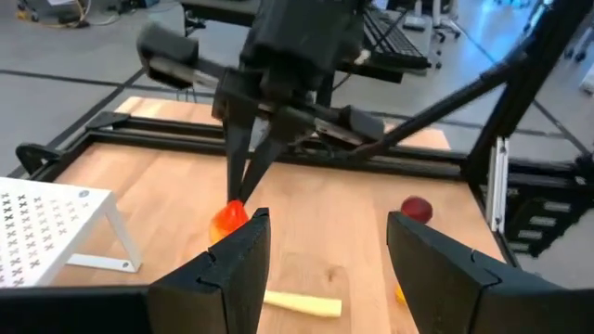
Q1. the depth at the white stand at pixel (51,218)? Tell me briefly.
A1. Roughly 0.9 ft from the viewpoint.

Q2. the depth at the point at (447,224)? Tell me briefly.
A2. Roughly 1.6 ft from the viewpoint.

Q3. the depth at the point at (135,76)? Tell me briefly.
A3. Roughly 8.8 ft from the viewpoint.

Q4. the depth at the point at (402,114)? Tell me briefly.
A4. Roughly 8.0 ft from the viewpoint.

